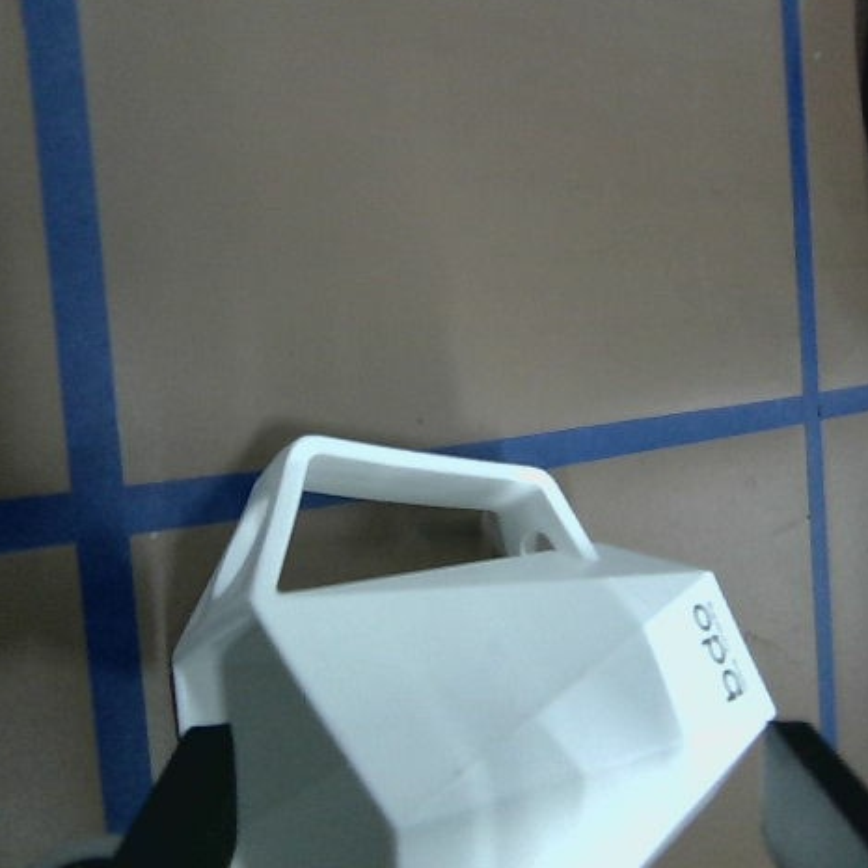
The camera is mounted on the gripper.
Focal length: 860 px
Operator: Please report the distance between the lens and the cup seen at (466, 701). I need it in centimeters.
Robot: about 13.8 centimeters
Operator: Where is the cup seen at (466, 701) vertically relative to where my hand is pointing, in the wrist camera image (centimeters)?
Robot: 1.5 centimeters up
Operator: What side-to-side motion aligns the claw with the cup seen at (466, 701) (centimeters)?
Robot: 0.7 centimeters to the left
